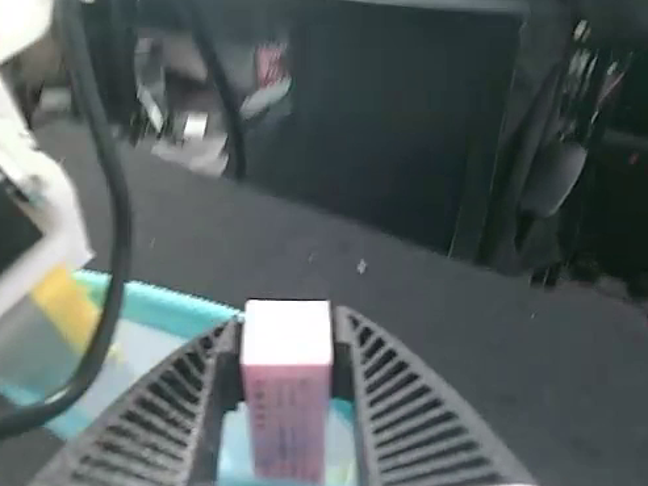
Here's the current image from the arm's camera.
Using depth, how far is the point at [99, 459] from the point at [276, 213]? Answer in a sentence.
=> Measured point to point, the point at [99, 459] and the point at [276, 213] are 393 mm apart.
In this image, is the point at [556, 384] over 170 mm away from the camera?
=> yes
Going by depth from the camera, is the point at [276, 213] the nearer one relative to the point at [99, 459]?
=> no
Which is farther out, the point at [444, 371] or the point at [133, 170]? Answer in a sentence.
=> In terms of distance to the camera, between the point at [444, 371] and the point at [133, 170] the larger belongs to the point at [133, 170].
